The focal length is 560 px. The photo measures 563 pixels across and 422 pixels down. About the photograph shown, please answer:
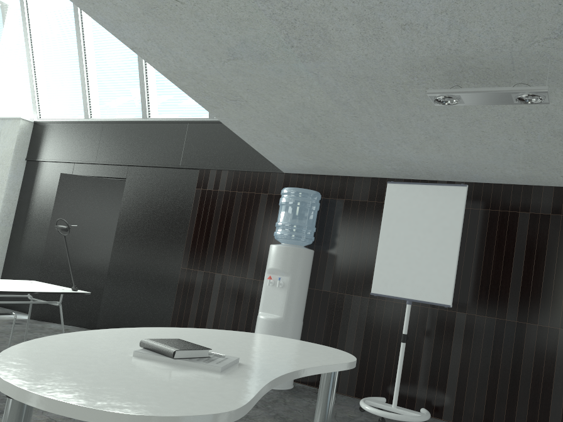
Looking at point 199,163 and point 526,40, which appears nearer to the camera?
point 526,40

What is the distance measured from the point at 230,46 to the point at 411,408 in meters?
3.30

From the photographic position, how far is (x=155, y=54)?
369cm

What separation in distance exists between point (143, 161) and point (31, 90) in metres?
2.30

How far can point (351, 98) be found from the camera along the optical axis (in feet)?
12.2

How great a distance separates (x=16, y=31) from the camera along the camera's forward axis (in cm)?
759

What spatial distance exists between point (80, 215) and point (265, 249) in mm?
2595

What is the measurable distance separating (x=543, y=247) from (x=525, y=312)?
535 millimetres

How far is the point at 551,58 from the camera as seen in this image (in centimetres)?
281

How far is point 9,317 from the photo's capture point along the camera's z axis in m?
6.66

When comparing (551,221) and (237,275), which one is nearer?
(551,221)

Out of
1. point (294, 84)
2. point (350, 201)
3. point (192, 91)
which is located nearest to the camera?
point (294, 84)

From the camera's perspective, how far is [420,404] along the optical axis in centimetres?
469

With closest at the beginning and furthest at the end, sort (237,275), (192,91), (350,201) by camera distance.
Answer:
(192,91), (350,201), (237,275)

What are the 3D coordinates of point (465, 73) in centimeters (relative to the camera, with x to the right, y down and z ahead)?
(102, -77, 312)

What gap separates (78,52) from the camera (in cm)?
703

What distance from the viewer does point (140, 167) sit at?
6601 millimetres

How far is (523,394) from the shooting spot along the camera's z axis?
14.2 feet

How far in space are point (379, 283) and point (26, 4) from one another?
604 cm

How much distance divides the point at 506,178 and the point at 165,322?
3757 millimetres

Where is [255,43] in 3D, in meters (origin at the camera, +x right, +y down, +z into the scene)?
(-0.16, -0.99, 3.29)

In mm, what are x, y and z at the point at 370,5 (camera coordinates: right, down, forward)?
(434, -998, 2718)

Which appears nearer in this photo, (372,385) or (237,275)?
(372,385)
